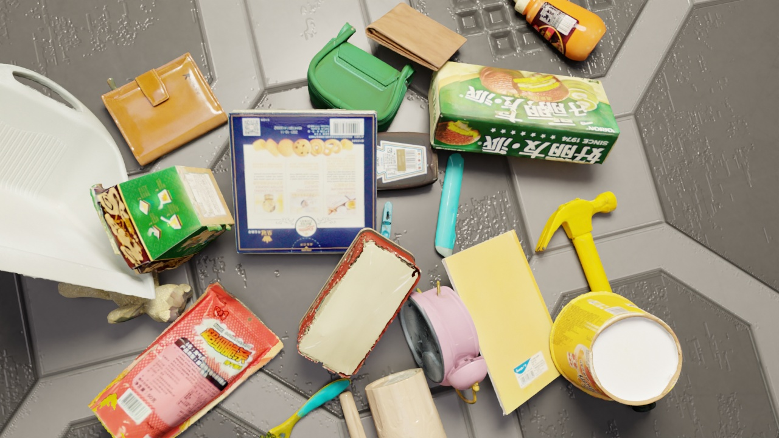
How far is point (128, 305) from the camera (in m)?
0.669
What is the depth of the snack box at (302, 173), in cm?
71.2
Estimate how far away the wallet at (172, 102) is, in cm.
74.7
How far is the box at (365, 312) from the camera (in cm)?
68.8
